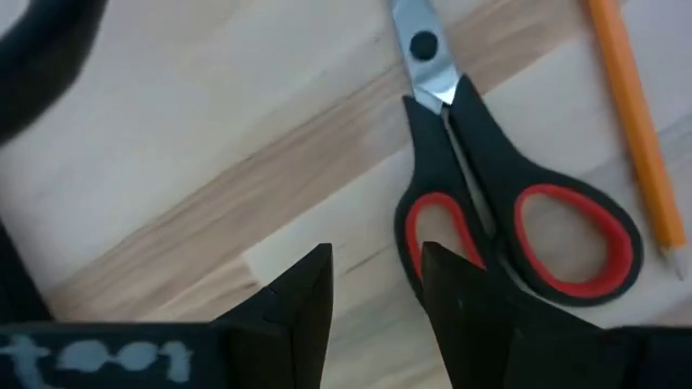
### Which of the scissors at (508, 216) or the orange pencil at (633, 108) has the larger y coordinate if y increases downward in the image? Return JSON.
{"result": "the scissors"}

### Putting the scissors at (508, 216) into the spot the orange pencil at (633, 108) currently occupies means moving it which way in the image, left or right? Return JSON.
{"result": "right"}

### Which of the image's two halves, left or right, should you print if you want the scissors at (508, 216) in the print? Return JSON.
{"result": "right"}

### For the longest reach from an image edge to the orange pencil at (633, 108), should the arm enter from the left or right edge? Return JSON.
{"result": "left"}

